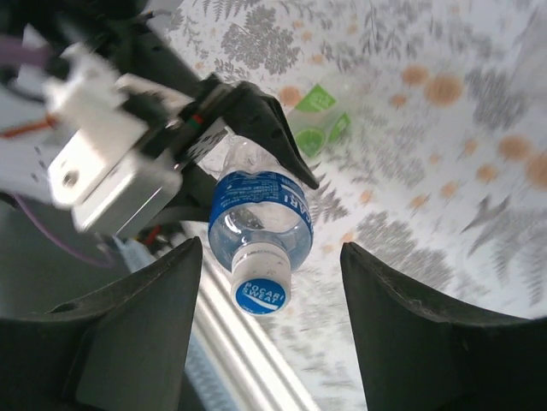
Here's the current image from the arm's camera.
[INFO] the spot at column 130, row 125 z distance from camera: 12.1 centimetres
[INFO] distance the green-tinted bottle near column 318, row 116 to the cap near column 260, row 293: 29.8 centimetres
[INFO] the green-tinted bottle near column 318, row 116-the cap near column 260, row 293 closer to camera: The cap
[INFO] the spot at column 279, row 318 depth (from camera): 44.2 centimetres
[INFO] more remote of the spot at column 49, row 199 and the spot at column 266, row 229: The spot at column 49, row 199
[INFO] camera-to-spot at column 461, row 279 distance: 36.9 centimetres
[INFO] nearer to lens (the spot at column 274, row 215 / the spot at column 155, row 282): The spot at column 155, row 282
